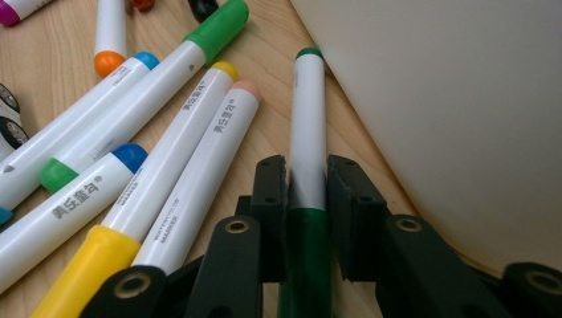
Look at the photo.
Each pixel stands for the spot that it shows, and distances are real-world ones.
Q: Kindly provide the distance between the spot at (41, 261) and the spot at (495, 179). Reply in plain English.
A: 15cm
Q: Compared with the spot at (329, 89), is the spot at (495, 179) farther from the camera? Write 1 for yes and 0 for no.
A: 0
Q: closest to cam between the spot at (41, 261) and the spot at (308, 239)? Reply in plain English.
A: The spot at (308, 239), it seems.
Q: what is distance of the spot at (200, 225) to the camera
Reply in plain English.
A: About 10cm from the camera.
Q: What is the depth value of the spot at (257, 194)? Reply in plain English.
A: 7cm from the camera.
Q: Calculate the distance from the spot at (329, 89) to the spot at (308, 239). Reply in plain English.
A: It comes to 9cm.
Q: Give me the depth of the spot at (286, 155). Reply in plain English.
A: The camera is 11cm from the spot at (286, 155).
